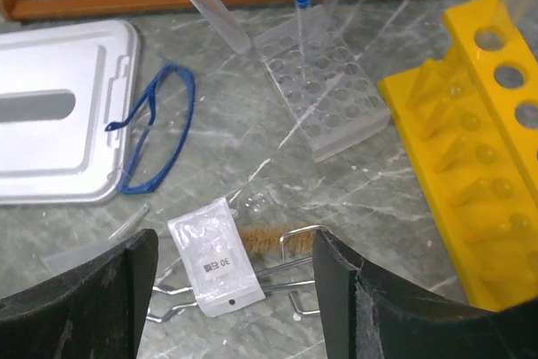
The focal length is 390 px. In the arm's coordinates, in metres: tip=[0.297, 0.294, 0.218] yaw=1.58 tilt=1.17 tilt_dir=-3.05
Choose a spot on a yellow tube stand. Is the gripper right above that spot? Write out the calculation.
Yellow tube stand: pixel (486, 72)
Where the gripper would land: (286, 278)
Gap right in the image: about 0.152 m
Gap up in the image: about 0.133 m
Image right, in the arm's axes = (cos(yaw), sin(yaw)) = (cos(1.58), sin(1.58)) = (-0.009, 1.000)
Image up, in the arm's axes = (-sin(yaw), cos(yaw)) = (-1.000, -0.009)
Move = gap right * image right + gap up * image up = 0.152 * (-0.009, 1.000) + 0.133 * (-1.000, -0.009) = (-0.134, 0.151) m
Target = tip + move = (0.297, 0.294) + (-0.134, 0.151) = (0.163, 0.445) m
Length of the move = sqrt((-0.134)^2 + 0.151^2) = 0.202 m
Lined up (within 0.02 m)? 0.202 >= 0.02, so no
